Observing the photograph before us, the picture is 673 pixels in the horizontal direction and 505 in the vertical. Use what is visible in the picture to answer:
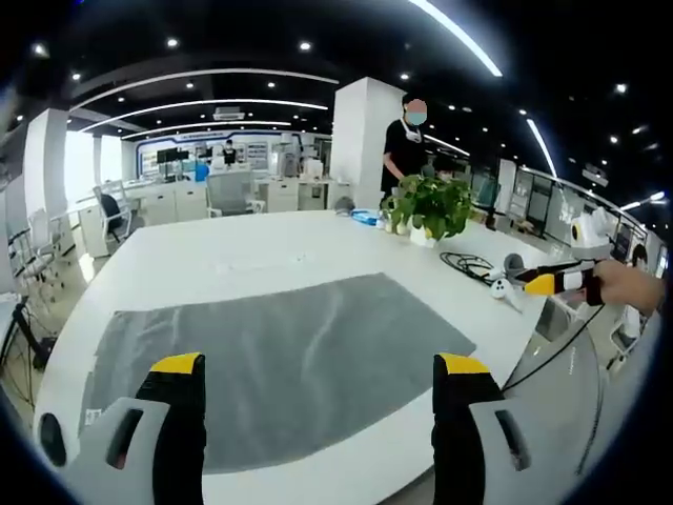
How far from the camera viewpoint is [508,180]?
4491 millimetres

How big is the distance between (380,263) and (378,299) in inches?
8.05

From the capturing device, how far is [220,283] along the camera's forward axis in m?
0.495

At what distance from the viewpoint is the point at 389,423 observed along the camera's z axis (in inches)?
8.79

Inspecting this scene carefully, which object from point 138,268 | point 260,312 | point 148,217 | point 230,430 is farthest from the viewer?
point 148,217

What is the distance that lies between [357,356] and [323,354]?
5.5 cm

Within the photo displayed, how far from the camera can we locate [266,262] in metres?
0.623

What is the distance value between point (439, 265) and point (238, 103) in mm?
6543

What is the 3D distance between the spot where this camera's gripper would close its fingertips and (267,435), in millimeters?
191

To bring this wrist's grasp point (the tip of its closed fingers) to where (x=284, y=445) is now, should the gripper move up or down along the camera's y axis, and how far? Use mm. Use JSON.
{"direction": "down", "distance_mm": 169}

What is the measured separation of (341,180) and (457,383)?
12.711 feet

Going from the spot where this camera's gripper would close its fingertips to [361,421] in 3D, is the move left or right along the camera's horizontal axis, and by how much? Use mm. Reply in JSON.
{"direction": "right", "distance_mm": 43}

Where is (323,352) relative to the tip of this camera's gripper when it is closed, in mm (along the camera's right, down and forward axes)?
(-8, 105, 212)

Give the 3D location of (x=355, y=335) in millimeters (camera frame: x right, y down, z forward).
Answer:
(47, 142, 383)

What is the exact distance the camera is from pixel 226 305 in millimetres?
419

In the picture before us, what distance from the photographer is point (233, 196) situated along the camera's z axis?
229.4 cm

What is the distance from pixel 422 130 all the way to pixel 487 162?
717mm

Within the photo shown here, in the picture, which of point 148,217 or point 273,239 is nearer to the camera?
point 273,239

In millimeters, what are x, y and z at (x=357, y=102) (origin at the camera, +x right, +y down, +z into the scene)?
(456, -2584, 3090)

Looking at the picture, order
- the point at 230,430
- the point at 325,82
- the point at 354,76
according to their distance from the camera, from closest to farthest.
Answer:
1. the point at 230,430
2. the point at 354,76
3. the point at 325,82

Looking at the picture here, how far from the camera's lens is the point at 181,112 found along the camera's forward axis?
409.7 cm

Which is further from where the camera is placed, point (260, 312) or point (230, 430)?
point (260, 312)

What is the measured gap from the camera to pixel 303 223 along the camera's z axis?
3.292 ft

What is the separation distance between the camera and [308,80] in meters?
3.451

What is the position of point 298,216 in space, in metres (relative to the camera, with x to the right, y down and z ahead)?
(-0.162, -0.204, 1.118)

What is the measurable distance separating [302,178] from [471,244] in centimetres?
256.0
